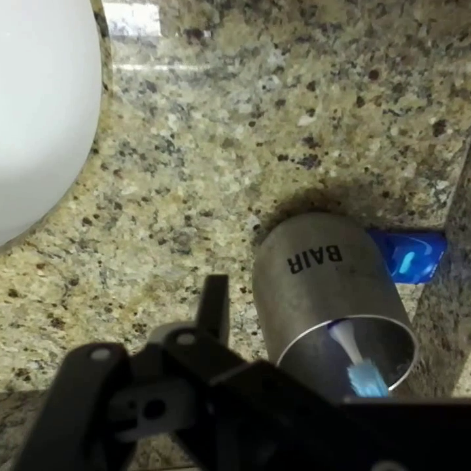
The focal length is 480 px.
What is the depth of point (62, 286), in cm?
34.1
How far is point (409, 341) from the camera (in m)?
0.254
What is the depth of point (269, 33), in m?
0.253
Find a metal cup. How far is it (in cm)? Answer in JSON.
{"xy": [323, 283], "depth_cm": 25.1}
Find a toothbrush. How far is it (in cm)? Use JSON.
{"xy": [367, 381], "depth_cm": 16.6}
